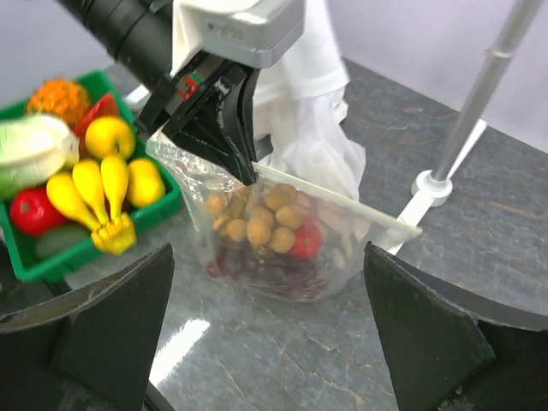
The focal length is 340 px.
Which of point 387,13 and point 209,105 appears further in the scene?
point 387,13

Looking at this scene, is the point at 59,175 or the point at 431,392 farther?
the point at 59,175

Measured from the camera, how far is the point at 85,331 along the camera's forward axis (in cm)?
7.8

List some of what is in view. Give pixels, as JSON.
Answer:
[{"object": "dark purple grapes", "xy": [274, 272]}, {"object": "orange-red ball", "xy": [307, 242]}]

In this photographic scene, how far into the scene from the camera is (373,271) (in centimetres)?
13.6

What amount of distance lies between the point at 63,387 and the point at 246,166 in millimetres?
216

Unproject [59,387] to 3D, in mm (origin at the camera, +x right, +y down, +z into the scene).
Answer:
(-45, 38, 69)

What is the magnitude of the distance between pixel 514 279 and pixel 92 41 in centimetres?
93.9

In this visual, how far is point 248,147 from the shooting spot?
26.9 centimetres

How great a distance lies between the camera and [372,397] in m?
0.410

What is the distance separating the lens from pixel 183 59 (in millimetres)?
177

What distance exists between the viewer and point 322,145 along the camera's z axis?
20.98 inches

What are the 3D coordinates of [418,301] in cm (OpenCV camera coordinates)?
(4.2, 2.7, 9.5)

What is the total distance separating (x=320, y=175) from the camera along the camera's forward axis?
526mm

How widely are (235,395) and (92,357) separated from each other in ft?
1.276

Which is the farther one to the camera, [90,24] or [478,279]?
[478,279]

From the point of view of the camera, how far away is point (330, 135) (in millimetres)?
551

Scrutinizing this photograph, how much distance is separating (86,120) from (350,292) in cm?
52.0
